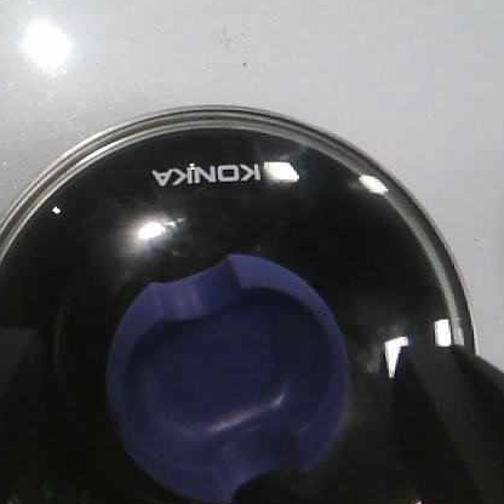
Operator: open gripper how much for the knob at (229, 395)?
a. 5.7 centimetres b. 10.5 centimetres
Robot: a
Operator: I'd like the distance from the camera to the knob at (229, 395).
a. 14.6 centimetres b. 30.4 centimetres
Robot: a
